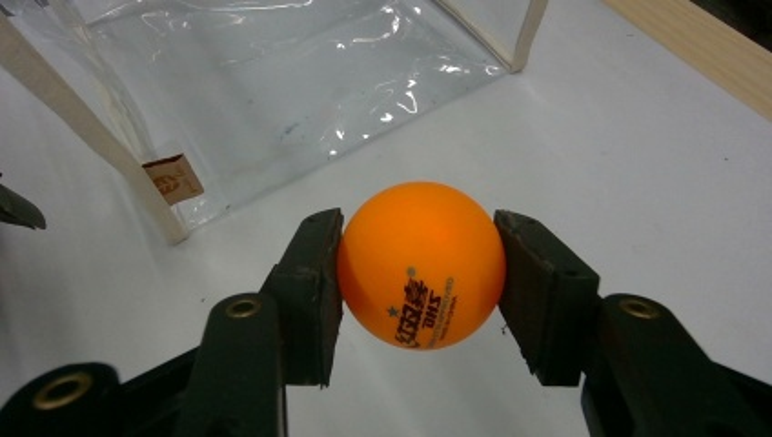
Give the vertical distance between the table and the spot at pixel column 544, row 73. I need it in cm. 0.0 cm
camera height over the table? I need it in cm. 19.7 cm
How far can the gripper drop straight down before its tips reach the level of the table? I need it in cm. 9.4 cm
